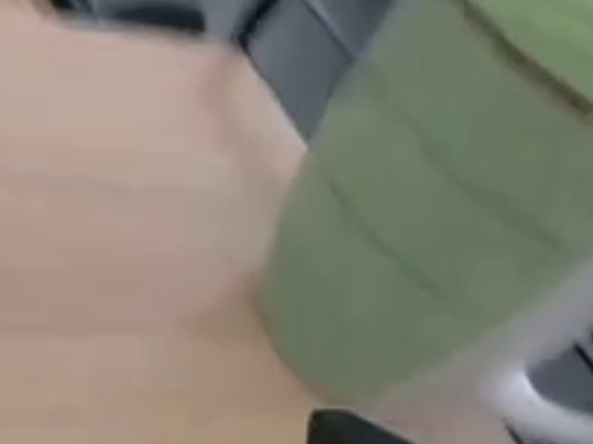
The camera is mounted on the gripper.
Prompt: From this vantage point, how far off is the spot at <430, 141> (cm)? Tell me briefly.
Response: From where the picture was taken, the spot at <430, 141> is about 21.8 centimeters away.

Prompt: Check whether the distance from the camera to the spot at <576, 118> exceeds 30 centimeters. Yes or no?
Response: No.

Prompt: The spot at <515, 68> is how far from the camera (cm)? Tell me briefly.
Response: Seen from the camera, the spot at <515, 68> lies at a depth of 20.4 centimeters.

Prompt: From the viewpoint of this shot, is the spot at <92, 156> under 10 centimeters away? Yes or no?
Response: No.

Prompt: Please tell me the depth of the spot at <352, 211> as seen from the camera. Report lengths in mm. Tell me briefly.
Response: Along the camera's viewing axis, the spot at <352, 211> is 236 millimeters out.

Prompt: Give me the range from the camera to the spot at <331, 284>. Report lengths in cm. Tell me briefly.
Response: The distance from the camera to the spot at <331, 284> is 24.7 centimeters.

